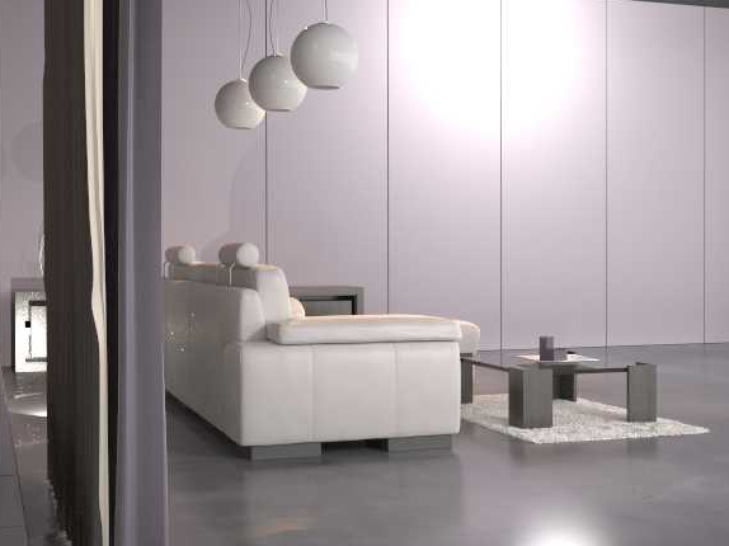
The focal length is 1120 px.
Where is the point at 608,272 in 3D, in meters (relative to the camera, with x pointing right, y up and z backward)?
(2.11, 0.01, -9.69)

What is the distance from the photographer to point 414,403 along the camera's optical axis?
180 inches

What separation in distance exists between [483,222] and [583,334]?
1.33 metres

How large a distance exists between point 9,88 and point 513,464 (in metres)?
5.32

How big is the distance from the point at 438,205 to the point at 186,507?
19.1 feet

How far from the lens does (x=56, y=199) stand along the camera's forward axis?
3.52 meters

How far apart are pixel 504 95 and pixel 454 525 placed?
646cm

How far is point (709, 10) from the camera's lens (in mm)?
9967

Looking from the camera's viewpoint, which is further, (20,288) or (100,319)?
(20,288)

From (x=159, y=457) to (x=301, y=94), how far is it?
11.1 ft

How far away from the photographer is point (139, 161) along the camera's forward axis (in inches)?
107

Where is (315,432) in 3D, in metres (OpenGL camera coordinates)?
(-0.19, -0.63, -4.46)

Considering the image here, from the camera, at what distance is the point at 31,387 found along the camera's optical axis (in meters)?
6.84

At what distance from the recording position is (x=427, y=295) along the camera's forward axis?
30.0 ft

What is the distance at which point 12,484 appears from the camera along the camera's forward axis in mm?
2494

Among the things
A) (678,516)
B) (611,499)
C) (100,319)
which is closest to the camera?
(100,319)

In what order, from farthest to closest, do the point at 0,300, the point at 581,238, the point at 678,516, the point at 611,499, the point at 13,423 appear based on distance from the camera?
1. the point at 581,238
2. the point at 0,300
3. the point at 13,423
4. the point at 611,499
5. the point at 678,516

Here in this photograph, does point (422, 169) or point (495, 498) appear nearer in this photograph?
point (495, 498)

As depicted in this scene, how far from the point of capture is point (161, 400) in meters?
2.75

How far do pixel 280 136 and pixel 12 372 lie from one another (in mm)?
2668

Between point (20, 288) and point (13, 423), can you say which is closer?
point (13, 423)

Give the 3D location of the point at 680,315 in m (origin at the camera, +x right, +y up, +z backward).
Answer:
(2.79, -0.38, -9.92)

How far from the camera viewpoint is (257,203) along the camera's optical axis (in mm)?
8678
